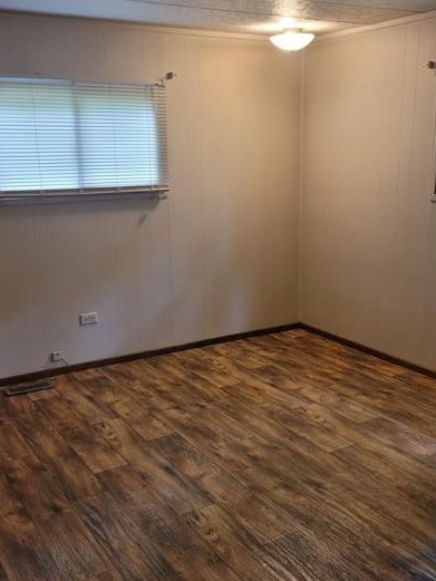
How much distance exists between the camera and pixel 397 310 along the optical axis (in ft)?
14.3

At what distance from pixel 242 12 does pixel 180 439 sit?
2.61 m

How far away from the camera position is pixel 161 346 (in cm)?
469

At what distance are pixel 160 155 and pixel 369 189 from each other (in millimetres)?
1566

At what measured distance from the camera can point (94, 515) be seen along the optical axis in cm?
259

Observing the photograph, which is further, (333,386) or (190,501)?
(333,386)

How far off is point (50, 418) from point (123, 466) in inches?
30.8

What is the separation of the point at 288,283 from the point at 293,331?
428 mm

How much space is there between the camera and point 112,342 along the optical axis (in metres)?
4.46

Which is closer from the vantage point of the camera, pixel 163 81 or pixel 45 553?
pixel 45 553

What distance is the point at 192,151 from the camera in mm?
4534

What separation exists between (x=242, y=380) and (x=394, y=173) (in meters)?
1.81

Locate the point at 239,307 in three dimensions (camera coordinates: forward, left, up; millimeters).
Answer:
(5032, -178, -142)

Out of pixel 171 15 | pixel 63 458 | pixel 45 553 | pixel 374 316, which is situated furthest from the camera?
pixel 374 316

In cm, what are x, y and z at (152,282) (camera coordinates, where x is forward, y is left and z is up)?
(455, 50, 6)

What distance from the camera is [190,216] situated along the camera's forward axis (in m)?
4.62

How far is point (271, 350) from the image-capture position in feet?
15.7

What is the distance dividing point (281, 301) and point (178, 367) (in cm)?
127

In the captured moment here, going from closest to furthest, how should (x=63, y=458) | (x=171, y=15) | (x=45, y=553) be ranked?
(x=45, y=553) → (x=63, y=458) → (x=171, y=15)

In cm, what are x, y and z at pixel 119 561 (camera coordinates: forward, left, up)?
(229, 38, -105)

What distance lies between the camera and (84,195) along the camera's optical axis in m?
4.11

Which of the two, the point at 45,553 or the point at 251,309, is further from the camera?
the point at 251,309

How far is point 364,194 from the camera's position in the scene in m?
4.51
